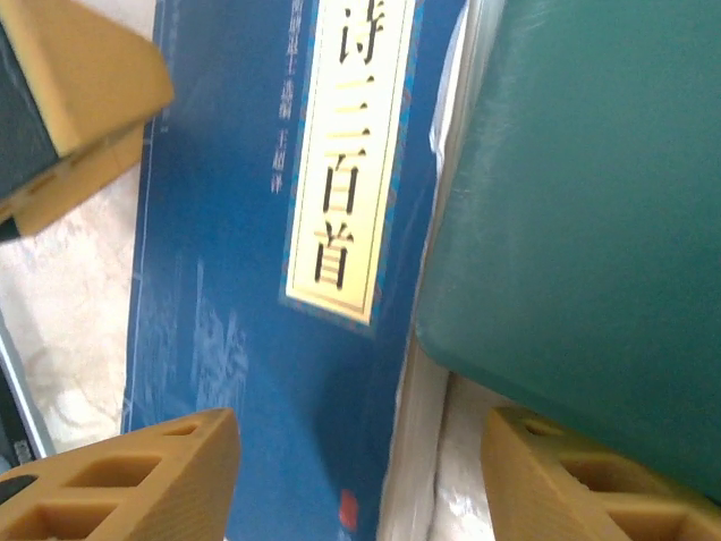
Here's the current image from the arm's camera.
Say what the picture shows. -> A blue book with a Chinese title on a pale yellow label lies beside a dark green, smooth-covered object, with orange-yellow gripper parts visible at the edges.
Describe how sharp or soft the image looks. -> The image is slightly soft and grainy, though the large printed characters are still readable.
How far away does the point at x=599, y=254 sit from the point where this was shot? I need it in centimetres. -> 6.3
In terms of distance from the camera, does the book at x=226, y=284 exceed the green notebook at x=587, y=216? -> Yes.
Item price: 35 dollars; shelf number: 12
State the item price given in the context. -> The item price is 35 dollars.
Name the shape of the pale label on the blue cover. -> A long, narrow rectangle
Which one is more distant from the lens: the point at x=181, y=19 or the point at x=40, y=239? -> point at x=40, y=239
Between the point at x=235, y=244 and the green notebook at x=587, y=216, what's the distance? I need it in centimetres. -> 9.9
